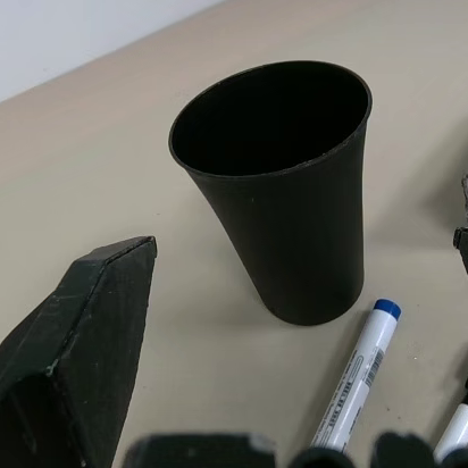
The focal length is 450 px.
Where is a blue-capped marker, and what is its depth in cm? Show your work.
Location: (353, 389)
Endpoints: (345, 370), (371, 382)
Apparent size = sqrt((371 - 345)**2 + (382 - 370)**2) = 29 px
True size ~ 1.1 cm
Distance from the camera = focal length * true size / apparent size = 450 * 1.1 / 29 = 17.1 cm
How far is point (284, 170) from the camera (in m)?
0.14
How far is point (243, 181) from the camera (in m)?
0.15
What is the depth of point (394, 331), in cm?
21.4
